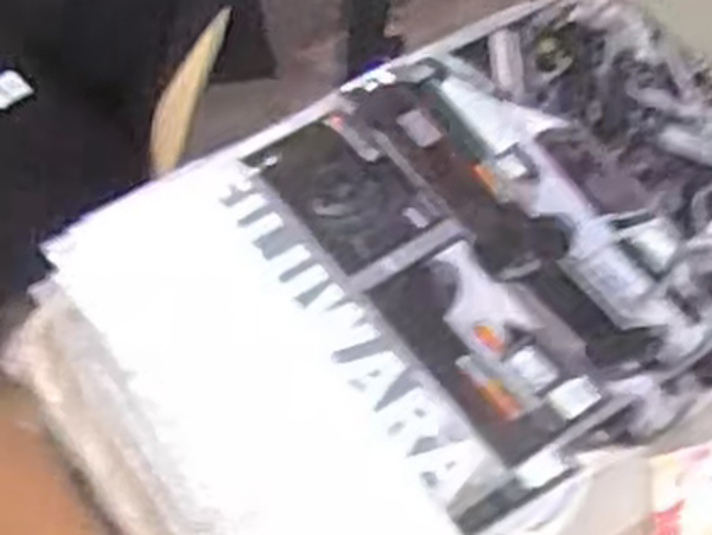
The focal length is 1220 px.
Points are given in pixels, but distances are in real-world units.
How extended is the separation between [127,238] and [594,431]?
1.026 feet

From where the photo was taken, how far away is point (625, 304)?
780 millimetres

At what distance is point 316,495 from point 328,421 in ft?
0.16

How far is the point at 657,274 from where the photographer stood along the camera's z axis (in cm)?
79.5

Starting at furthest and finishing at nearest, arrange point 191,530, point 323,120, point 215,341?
1. point 323,120
2. point 215,341
3. point 191,530

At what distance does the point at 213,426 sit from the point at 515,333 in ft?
0.64

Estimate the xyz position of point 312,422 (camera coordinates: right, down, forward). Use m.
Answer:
(-0.025, 0.091, 0.712)

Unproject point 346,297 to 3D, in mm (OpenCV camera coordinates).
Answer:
(-6, 19, 757)

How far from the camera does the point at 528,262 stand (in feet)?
2.59

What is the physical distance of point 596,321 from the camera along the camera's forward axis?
769 millimetres

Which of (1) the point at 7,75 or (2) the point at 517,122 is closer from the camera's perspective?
(2) the point at 517,122

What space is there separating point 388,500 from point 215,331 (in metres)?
0.15

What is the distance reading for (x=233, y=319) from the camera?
0.75m

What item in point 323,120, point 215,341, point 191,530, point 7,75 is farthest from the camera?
point 7,75

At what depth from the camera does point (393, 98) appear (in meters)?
0.86

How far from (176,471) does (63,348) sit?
0.10 metres

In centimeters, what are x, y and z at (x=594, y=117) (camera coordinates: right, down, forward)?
(16.4, -10.3, 85.6)

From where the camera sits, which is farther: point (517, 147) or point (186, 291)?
point (517, 147)

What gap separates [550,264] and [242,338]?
0.20m

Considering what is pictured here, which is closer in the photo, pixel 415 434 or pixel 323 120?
pixel 415 434

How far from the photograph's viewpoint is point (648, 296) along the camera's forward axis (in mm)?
785

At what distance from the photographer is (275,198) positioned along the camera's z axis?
0.79m

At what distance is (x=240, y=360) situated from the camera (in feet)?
2.40
